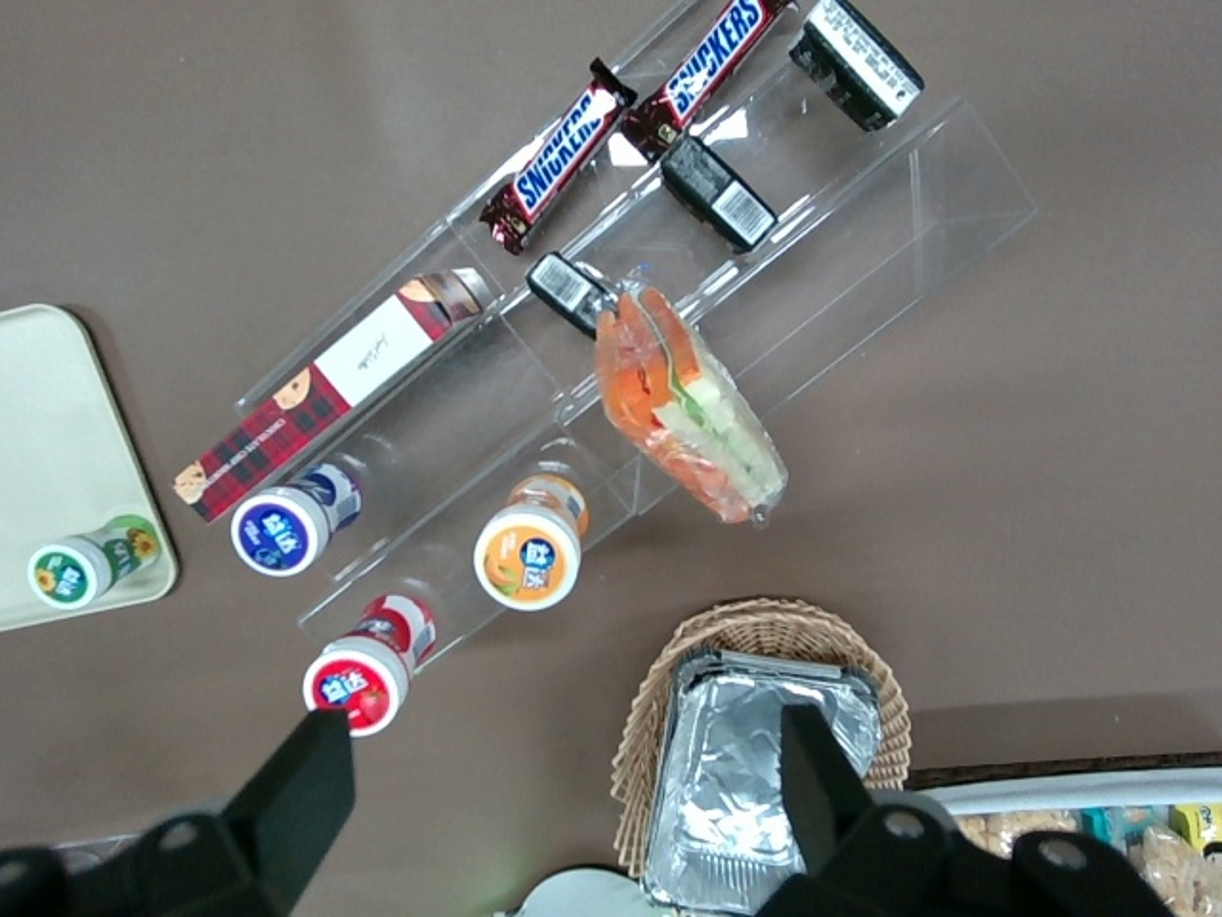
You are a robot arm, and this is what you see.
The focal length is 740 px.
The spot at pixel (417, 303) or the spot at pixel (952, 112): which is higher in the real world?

the spot at pixel (417, 303)

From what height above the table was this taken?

~584 mm

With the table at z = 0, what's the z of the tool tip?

~447 mm

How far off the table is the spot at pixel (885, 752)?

~41 mm

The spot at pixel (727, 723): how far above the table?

~55 mm

